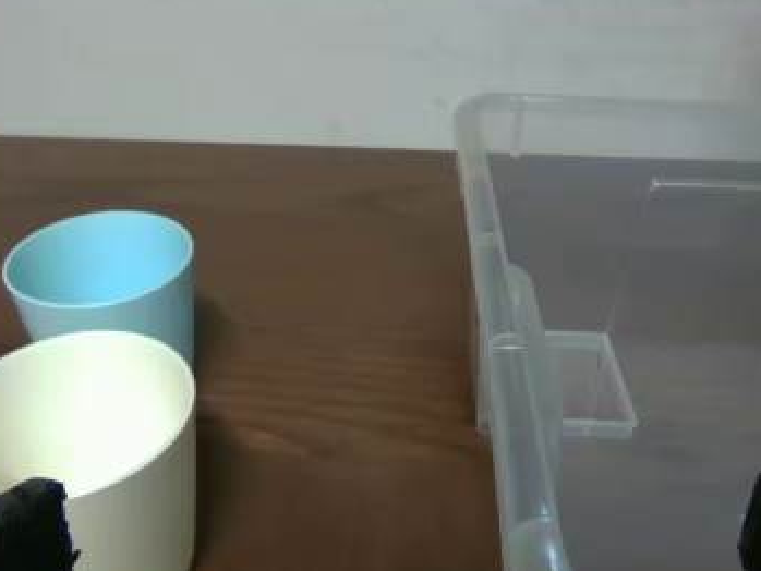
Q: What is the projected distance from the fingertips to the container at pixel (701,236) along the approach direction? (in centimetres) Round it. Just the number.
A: 25
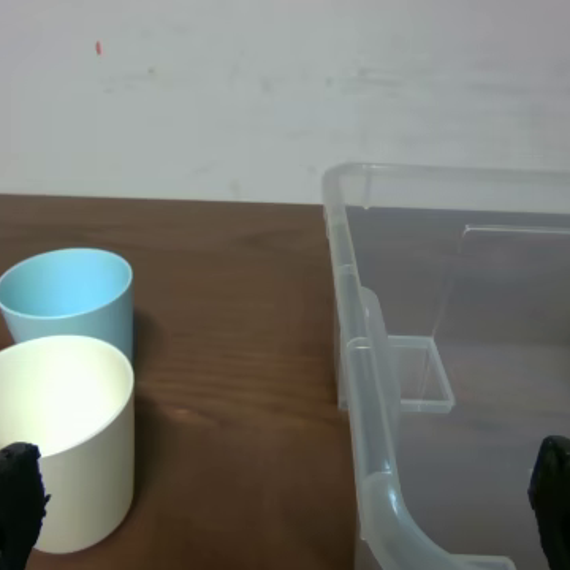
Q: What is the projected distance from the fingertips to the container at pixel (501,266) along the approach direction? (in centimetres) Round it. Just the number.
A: 25
